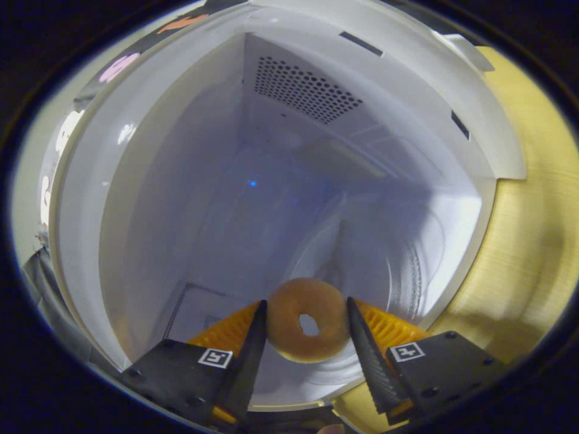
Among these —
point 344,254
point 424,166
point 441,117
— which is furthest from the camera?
point 344,254

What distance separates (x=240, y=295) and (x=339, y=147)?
0.938 feet

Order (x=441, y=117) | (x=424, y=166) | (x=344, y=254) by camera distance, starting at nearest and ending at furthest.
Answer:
(x=441, y=117) < (x=424, y=166) < (x=344, y=254)

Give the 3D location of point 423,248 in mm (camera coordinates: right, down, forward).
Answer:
(104, 28, 123)

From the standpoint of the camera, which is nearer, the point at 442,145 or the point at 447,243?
the point at 442,145

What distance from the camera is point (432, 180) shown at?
108 millimetres

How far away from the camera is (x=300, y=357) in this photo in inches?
3.43

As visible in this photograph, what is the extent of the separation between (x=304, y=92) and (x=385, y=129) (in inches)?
1.95

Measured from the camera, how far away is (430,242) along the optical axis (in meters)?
0.12

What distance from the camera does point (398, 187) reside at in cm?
15.7

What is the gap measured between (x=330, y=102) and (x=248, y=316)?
0.15 m

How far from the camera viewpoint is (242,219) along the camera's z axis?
0.941 feet

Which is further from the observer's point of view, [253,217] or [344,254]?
[253,217]

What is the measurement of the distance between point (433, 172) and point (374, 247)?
4.10 inches

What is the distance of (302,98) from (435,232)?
14.1 centimetres

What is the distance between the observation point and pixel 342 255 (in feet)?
0.70

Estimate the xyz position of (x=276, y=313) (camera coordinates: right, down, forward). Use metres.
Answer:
(-0.009, 0.071, 0.111)

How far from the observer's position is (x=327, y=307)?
0.11m

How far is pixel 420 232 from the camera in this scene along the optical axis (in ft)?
0.43

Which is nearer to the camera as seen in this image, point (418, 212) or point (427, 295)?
point (427, 295)

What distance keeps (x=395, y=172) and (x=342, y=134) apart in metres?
0.06

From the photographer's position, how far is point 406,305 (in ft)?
0.36

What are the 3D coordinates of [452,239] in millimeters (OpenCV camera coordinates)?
(115, 17, 101)
